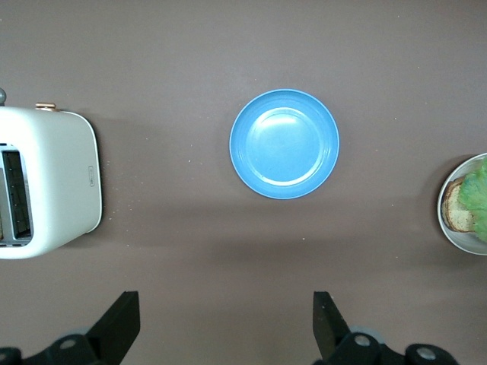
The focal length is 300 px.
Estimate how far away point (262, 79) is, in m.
0.537
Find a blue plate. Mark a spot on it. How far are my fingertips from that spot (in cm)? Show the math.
Where the fingertips would meet: pixel (227, 297), depth ≈ 16.4 cm
Blue plate: pixel (285, 143), depth ≈ 54.6 cm
Ahead = object depth - fingertip depth = 54.6 - 16.4 = 38.2 cm
Right of the fingertips ≈ 8.4 cm
Down from the fingertips ≈ -14.1 cm
Distance = √(ahead² + right² + down²) = √(38.2² + 8.4² + (-14.1)²) = 41.6 cm
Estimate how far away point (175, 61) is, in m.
0.535
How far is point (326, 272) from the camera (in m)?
0.594
